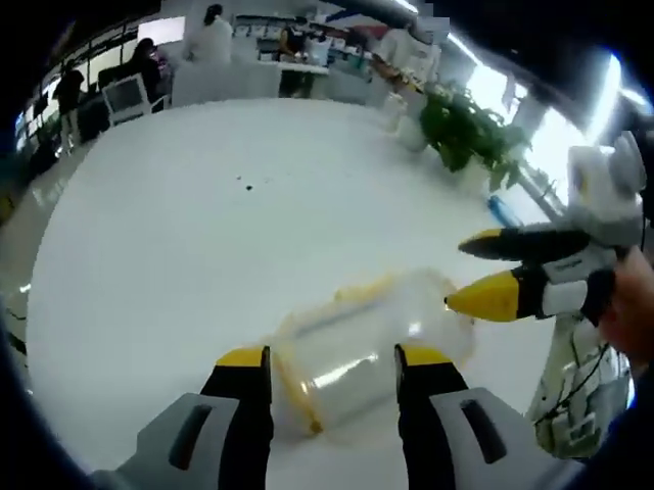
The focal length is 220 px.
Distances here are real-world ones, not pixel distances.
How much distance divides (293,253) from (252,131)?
0.387m

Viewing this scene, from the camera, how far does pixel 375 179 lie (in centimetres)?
43.8

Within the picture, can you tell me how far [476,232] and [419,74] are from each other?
107.4 centimetres

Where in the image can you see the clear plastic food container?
(363, 342)

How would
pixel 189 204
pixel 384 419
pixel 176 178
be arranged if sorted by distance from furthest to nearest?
pixel 176 178, pixel 189 204, pixel 384 419

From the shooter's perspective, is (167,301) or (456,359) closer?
(167,301)

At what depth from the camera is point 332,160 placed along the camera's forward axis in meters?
0.441

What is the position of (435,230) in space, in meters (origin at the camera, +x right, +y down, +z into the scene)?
(0.196, -0.029, 0.381)

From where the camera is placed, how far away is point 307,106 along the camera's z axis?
702mm

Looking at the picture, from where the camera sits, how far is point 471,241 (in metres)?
0.183

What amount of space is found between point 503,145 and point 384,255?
19.45 inches

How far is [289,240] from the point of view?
10.89 inches

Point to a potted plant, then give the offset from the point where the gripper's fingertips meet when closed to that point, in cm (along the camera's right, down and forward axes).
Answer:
(470, 133), offset (34.8, -33.3, 28.6)

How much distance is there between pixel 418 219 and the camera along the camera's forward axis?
0.386 meters

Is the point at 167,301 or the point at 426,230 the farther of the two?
the point at 426,230

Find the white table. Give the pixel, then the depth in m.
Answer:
(204,225), 0.255 m

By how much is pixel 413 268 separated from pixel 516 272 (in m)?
0.207

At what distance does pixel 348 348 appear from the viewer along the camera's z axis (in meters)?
0.207

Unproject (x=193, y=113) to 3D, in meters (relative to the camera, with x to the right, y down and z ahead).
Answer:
(-0.456, -0.430, 0.499)

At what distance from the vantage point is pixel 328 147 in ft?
1.584
